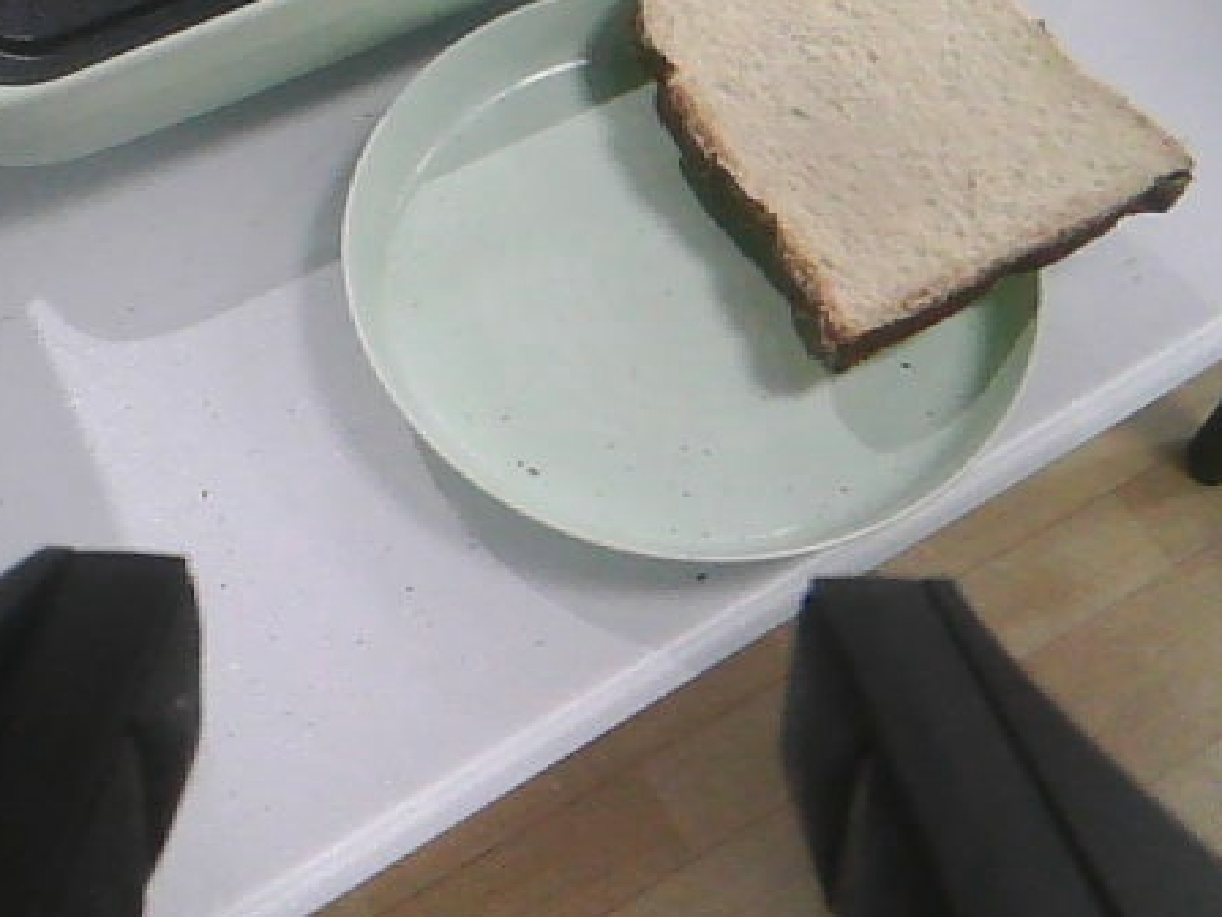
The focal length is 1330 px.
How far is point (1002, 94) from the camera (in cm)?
36.5
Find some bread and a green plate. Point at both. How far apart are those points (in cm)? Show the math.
Bread: pixel (890, 135), depth ≈ 36.3 cm
Green plate: pixel (568, 328), depth ≈ 36.3 cm
Difference across the image ≈ 10.1 cm
Depth difference = 36.3 - 36.3 = 0.0 cm
Straight-line distance = √(difference across the image² + depth difference²) = √(10.1² + 0.0²) = 10.1 cm
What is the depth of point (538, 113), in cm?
39.9
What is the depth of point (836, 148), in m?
0.361
